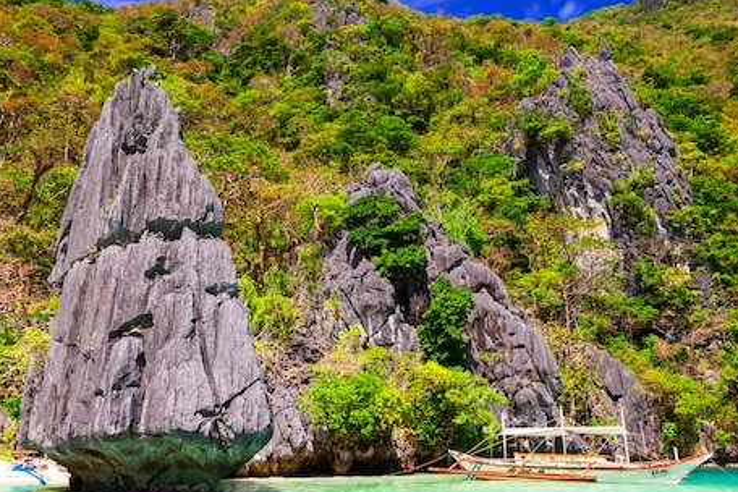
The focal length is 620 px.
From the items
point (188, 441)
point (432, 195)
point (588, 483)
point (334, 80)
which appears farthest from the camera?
point (334, 80)

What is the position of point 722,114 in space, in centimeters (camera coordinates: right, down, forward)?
(3041, -1134, 5469)

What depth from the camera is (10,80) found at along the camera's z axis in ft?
139

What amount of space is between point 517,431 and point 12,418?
1917 cm

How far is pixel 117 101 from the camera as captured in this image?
20975mm

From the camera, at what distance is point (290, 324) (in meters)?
28.0

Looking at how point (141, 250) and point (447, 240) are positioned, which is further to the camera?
point (447, 240)

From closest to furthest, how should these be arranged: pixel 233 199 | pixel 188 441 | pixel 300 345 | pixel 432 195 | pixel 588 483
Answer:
pixel 188 441, pixel 588 483, pixel 300 345, pixel 233 199, pixel 432 195

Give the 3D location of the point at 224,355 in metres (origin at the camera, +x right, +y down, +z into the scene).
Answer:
(-3.91, 2.95, 16.54)

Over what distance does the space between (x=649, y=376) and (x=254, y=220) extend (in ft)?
74.2

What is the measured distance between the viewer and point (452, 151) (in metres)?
47.1

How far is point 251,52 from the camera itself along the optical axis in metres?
63.6

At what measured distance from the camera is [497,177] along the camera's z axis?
148ft

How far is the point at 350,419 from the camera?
23.1 metres

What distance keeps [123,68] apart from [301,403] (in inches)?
1497

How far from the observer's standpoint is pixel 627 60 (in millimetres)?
66109

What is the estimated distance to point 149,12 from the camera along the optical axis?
7159cm

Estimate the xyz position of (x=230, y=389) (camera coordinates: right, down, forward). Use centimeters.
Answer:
(-362, 374, 1600)

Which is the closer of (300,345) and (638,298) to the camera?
(300,345)

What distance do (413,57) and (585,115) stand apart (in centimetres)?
2280

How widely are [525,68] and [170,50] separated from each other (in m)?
36.2

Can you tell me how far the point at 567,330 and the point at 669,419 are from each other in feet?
22.1

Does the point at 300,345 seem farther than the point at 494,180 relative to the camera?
No
